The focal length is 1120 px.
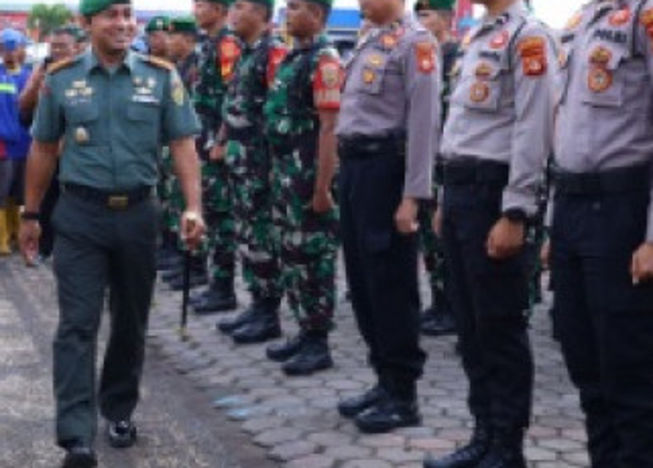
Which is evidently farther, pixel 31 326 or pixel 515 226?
pixel 31 326

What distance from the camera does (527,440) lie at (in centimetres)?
495

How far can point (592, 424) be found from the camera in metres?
3.77

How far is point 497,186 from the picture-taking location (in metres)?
4.19

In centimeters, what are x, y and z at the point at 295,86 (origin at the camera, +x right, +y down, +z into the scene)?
(-17, -80, 608)

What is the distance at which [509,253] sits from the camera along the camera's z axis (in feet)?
13.2

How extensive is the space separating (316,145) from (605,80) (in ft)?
9.22

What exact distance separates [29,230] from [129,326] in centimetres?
62

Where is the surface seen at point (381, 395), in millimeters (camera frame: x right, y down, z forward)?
(248, 738, 5212)

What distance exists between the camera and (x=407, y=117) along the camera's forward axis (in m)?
5.14

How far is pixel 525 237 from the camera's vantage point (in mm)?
4053

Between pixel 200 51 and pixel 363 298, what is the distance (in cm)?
361

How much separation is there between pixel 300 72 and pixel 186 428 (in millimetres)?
2039

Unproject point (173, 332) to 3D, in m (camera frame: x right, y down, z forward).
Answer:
(-0.96, 0.62, 7.04)

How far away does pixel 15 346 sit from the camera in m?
6.49

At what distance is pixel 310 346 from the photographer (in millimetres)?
6131

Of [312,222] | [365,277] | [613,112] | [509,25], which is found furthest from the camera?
[312,222]

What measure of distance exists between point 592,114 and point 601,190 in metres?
0.24

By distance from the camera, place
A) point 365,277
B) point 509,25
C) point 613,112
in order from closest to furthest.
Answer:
point 613,112 → point 509,25 → point 365,277

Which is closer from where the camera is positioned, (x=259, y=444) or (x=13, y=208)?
(x=259, y=444)

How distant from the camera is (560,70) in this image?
12.8 ft

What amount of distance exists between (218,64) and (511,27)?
4028 mm

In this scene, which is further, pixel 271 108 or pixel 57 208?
pixel 271 108
